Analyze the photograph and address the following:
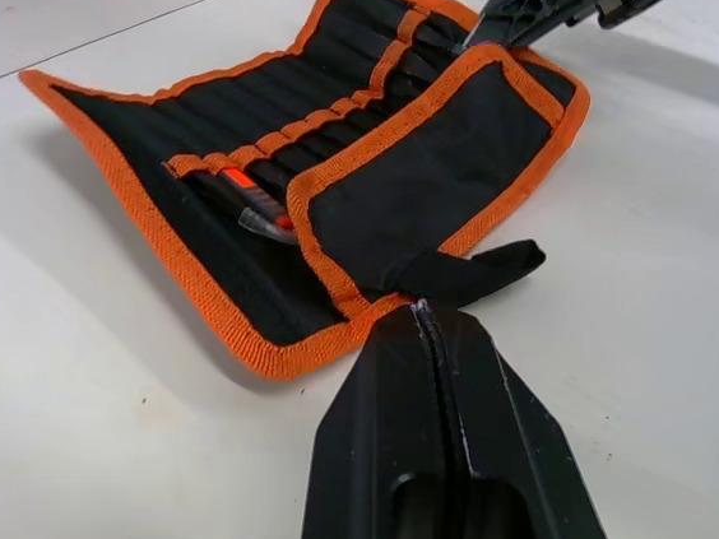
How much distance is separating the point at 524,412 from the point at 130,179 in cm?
16.2

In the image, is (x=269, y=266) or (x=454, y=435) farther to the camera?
(x=269, y=266)

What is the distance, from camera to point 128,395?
5.68 inches

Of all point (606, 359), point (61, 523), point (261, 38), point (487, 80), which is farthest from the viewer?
point (261, 38)

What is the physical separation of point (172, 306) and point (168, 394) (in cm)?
3.2

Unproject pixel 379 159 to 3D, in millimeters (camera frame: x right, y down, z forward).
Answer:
(8, -45, 207)

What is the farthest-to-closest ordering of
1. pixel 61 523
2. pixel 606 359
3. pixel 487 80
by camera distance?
pixel 487 80
pixel 606 359
pixel 61 523

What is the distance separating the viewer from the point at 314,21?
27.5cm

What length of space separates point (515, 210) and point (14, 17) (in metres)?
0.308

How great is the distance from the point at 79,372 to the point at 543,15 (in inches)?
9.37

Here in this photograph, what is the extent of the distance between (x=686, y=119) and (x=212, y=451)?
0.293 meters

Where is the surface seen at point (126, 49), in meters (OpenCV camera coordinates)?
(-0.127, -0.120, 0.276)

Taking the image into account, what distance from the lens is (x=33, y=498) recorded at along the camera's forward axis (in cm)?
12.4

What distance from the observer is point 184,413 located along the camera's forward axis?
14.2cm

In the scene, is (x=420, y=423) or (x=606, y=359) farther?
(x=606, y=359)

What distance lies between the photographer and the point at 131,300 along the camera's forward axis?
166mm

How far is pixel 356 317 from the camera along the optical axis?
0.537 feet

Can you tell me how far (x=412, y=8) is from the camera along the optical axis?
0.251 meters

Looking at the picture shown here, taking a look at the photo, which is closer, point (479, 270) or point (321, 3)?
point (479, 270)

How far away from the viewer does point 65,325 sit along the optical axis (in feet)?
0.519

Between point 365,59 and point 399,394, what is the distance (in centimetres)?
22.5

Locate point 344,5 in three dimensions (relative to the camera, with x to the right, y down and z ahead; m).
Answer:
(-0.008, -0.141, 0.268)

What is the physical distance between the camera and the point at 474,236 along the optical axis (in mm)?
195
